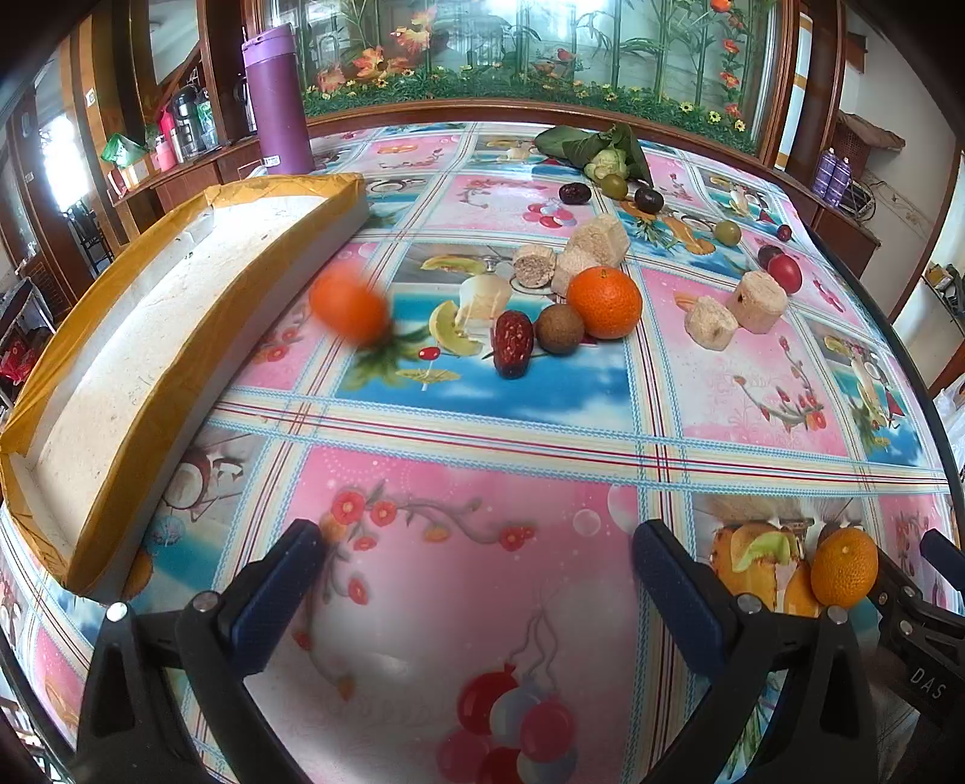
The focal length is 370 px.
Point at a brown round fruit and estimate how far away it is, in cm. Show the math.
Position in the image: (558, 327)
Edge pixels: (534, 329), (584, 329)
Size in the image = 584 − 534 = 50 px
Physical size ≈ 2.1 cm
Depth = focal length × physical size / size in the image = 370 × 2.1 / 50 = 15.5 cm
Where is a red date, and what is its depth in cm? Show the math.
Position in the image: (514, 327)
Edge pixels: (512, 310), (512, 378)
Size in the image = 378 − 310 = 68 px
Physical size ≈ 2.8 cm
Depth = focal length × physical size / size in the image = 370 × 2.8 / 68 = 15.2 cm
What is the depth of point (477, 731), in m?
0.076
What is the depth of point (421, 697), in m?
0.082
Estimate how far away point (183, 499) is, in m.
0.115
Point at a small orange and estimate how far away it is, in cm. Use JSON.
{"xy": [608, 300], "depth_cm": 14.5}
